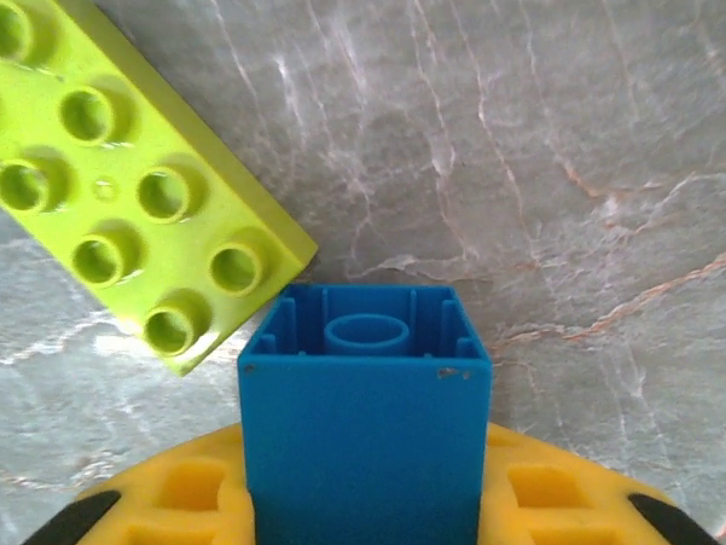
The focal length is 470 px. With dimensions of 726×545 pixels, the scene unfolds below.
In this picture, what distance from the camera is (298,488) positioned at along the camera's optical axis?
0.063 meters

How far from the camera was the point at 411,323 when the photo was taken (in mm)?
87

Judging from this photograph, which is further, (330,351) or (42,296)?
(42,296)

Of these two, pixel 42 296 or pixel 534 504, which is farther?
pixel 42 296

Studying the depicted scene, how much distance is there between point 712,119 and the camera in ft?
0.290

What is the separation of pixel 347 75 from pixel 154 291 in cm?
5.3

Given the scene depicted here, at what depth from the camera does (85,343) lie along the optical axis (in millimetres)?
105

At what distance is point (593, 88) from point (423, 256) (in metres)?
0.046

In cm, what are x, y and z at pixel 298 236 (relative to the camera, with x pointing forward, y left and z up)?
(9.2, 1.2, 0.7)

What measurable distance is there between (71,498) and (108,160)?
8.7 centimetres

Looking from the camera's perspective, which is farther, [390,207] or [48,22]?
[390,207]

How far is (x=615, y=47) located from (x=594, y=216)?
0.105ft

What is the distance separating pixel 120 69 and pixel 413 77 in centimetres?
5.0

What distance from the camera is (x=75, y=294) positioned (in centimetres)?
10.3

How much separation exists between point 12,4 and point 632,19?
10.2 cm

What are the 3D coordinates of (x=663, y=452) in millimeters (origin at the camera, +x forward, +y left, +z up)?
(105, -68, -41)

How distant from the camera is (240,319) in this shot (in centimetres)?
8.4

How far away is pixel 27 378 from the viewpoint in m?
0.108

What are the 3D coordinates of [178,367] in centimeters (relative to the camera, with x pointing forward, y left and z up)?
(8.6, 3.3, -1.7)

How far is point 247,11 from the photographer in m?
0.088

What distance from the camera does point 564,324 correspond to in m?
0.099
